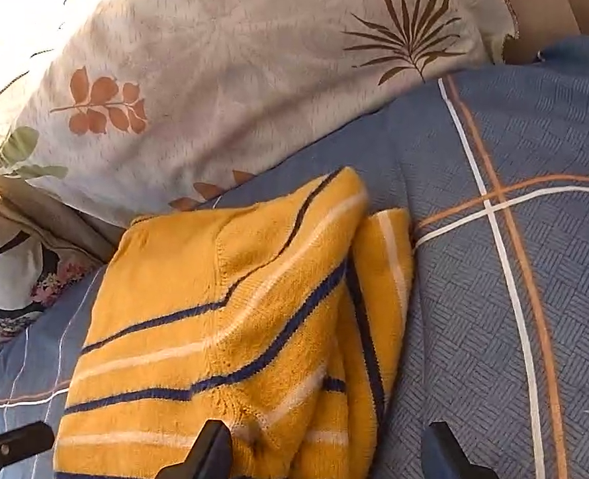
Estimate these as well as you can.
3D distance between the surface at (451,3) and the surface at (185,369):
32 centimeters
3D distance between the surface at (177,19) and the surface at (45,234):
39 centimeters
3D distance between the surface at (566,189) and the surface at (37,475):
55 centimeters
lens-to-surface at (185,369) distance:
17 centimeters
distance from camera to the surface at (451,3):
27 centimeters
the surface at (566,189) camera distance:
17 centimeters
viewer distance to the surface at (37,475):
34 centimeters
